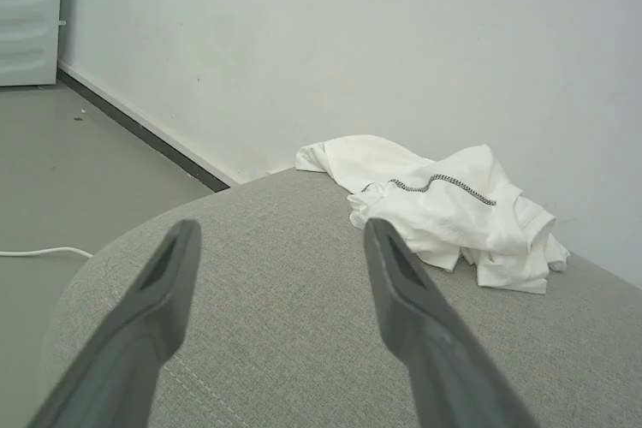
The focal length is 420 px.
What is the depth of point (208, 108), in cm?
109.5
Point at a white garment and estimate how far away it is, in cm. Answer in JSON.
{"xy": [468, 218], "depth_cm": 37.4}
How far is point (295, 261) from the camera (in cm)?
35.8
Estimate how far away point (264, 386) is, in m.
0.27
